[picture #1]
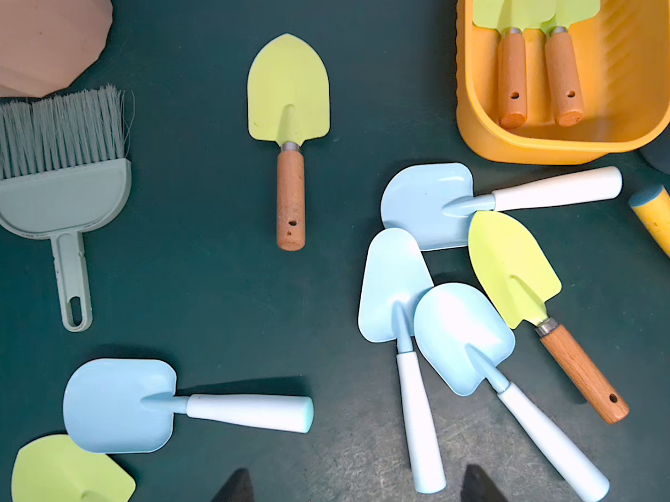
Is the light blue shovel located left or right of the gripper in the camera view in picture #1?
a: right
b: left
a
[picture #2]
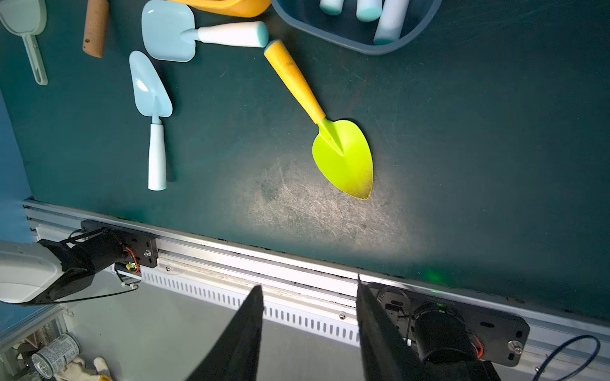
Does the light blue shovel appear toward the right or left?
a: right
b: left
b
